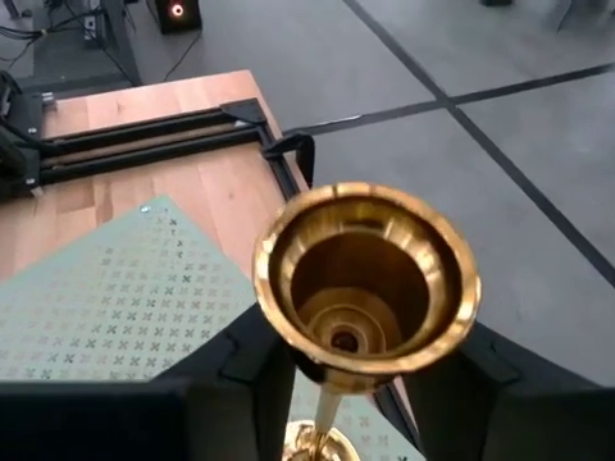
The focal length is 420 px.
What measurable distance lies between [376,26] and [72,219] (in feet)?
8.385

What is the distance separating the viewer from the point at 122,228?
0.358 meters

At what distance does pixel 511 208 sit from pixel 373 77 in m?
1.044

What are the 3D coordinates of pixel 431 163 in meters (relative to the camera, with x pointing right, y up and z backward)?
(0.553, 0.301, -1.861)

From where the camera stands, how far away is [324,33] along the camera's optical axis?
2537 mm

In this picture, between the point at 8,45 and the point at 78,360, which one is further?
the point at 8,45

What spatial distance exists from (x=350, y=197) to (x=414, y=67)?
8.260 feet

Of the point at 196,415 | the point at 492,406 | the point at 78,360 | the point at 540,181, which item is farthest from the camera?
the point at 540,181

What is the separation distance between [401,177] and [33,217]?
148.5 cm

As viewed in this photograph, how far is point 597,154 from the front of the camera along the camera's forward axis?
195.2 cm

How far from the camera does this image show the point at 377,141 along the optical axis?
194.1 cm

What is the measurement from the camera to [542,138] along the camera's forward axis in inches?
79.10

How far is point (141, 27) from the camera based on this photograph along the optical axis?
249.0 centimetres

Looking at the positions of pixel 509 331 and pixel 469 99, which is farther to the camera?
pixel 469 99

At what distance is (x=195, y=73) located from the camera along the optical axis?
7.252 feet

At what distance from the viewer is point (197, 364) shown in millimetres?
64

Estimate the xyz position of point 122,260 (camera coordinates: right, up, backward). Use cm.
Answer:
(-14.9, -2.4, -33.7)

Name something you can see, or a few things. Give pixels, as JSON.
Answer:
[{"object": "cup", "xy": [364, 282]}]
